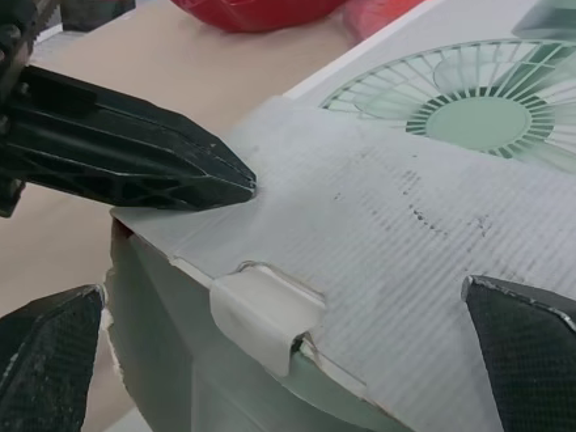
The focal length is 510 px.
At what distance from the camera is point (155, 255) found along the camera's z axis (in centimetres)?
15.8

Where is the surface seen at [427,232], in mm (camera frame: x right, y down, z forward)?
(34, 4, 132)

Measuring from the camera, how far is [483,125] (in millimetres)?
163

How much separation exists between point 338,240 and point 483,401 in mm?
56

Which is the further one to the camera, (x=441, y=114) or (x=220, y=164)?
(x=441, y=114)

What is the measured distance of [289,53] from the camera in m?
0.469

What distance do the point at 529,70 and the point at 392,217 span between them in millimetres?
83

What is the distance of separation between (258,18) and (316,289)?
0.408 metres

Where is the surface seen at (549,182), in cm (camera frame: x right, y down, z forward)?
(6.6, -0.8, 13.7)

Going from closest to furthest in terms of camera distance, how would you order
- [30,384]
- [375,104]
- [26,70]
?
[30,384] → [26,70] → [375,104]

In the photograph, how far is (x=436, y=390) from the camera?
0.097 metres

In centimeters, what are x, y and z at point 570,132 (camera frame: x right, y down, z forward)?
(7.8, -2.3, 15.1)

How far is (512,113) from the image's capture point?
0.165m

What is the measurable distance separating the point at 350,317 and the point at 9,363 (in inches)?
2.89

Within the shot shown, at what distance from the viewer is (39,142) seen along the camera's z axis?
133 millimetres

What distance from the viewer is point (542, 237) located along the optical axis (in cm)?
12.2

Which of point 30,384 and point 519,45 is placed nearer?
point 30,384

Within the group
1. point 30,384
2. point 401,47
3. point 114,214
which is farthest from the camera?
point 401,47

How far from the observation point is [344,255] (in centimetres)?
13.2

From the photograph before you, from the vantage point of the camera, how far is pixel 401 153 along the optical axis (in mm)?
161

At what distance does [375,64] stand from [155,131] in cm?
10.5

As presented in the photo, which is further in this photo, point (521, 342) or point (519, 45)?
point (519, 45)

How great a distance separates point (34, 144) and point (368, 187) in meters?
0.093
